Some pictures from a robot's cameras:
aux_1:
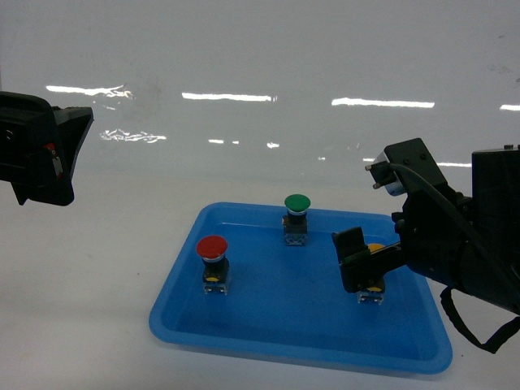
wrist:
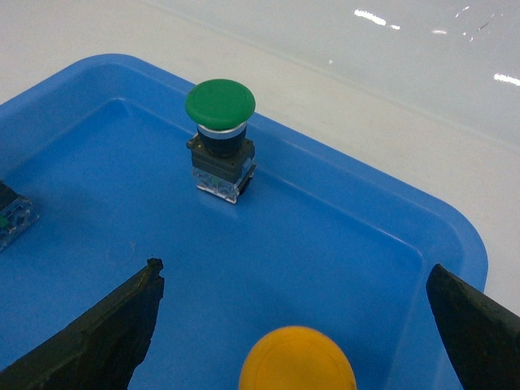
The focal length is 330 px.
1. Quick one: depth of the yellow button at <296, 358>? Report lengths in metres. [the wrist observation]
about 0.105 metres
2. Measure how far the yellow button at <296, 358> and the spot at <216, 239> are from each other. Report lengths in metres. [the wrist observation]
about 0.116 metres
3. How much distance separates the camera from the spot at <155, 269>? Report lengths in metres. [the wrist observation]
about 0.094 metres
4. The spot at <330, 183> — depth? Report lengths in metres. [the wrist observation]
about 0.223 metres
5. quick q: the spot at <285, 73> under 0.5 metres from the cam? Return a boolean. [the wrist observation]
true
